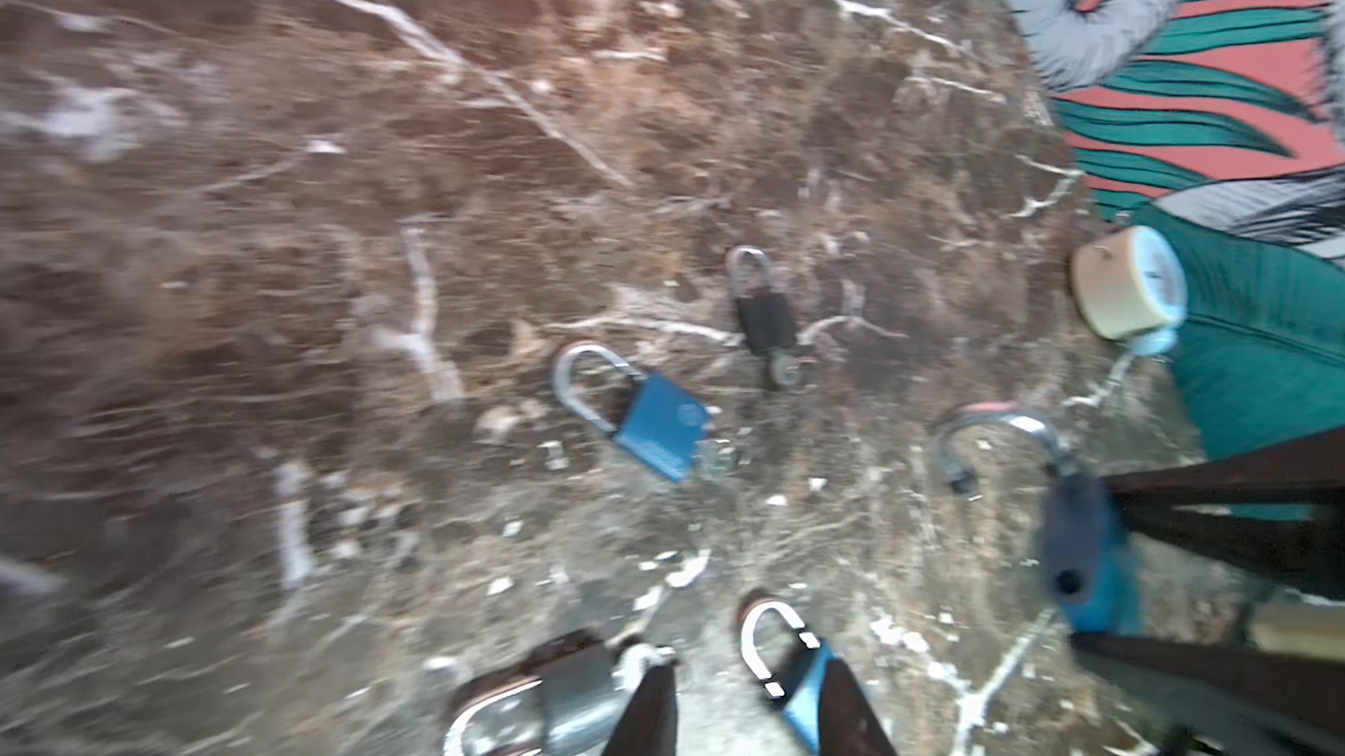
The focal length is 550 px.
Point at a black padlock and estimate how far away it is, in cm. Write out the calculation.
Position in the image: (764, 314)
Endpoints: (742, 246), (788, 388)
Size in the image = sqrt((788 - 742)**2 + (388 - 246)**2) = 149 px
Real size ~ 8.1 cm
Distance from the camera = focal length * real size / size in the image = 550 * 8.1 / 149 = 29.9 cm
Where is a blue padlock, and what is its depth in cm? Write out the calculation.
Position in the image: (660, 430)
Endpoints: (559, 355), (698, 449)
Size in the image = sqrt((698 - 559)**2 + (449 - 355)**2) = 168 px
Real size ~ 7.3 cm
Distance from the camera = focal length * real size / size in the image = 550 * 7.3 / 168 = 23.9 cm
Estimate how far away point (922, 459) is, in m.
0.347
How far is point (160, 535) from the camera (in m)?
0.169
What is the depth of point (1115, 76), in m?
0.601
